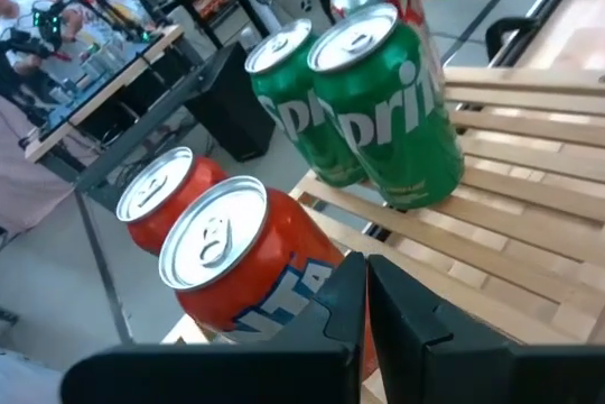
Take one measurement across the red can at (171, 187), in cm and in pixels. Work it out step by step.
Real size ≈ 5.5 cm
Opposite edges: (130, 234), (200, 156)
Size in pixels = √((200 - 130)² + (234 - 156)²) = 105 px
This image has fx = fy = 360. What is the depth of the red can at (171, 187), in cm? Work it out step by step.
Depth = focal length × real size / size in pixels = 360 × 5.5 / 105 = 18.9 cm
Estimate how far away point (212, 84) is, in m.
2.122
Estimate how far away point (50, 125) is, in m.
2.211
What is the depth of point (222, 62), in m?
2.306
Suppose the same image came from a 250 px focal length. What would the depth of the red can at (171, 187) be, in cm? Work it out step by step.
Depth = focal length × real size / size in pixels = 250 × 5.5 / 105 = 13.1 cm
